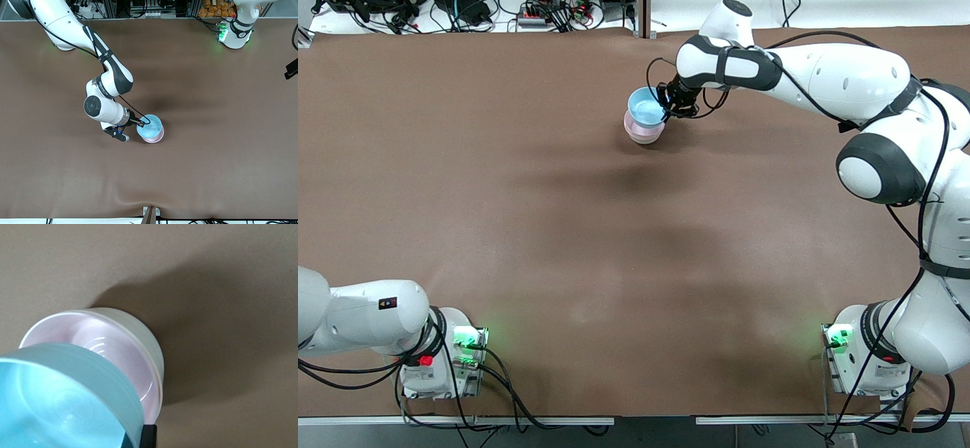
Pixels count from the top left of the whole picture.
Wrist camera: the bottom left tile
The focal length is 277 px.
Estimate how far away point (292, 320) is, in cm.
19.8
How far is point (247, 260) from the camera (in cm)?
19.1
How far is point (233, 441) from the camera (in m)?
0.253
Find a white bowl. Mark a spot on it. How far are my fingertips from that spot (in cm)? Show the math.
Where the fingertips would meet: pixel (141, 439), depth ≈ 16.4 cm
White bowl: pixel (144, 338), depth ≈ 21.1 cm
Forward = object depth - fingertip depth = 21.1 - 16.4 = 4.7 cm
Right of the fingertips ≈ -0.1 cm
Down from the fingertips ≈ -6.0 cm
Total distance = √(forward² + right² + down²) = √(4.7² + (-0.1)² + (-6.0)²) = 7.6 cm
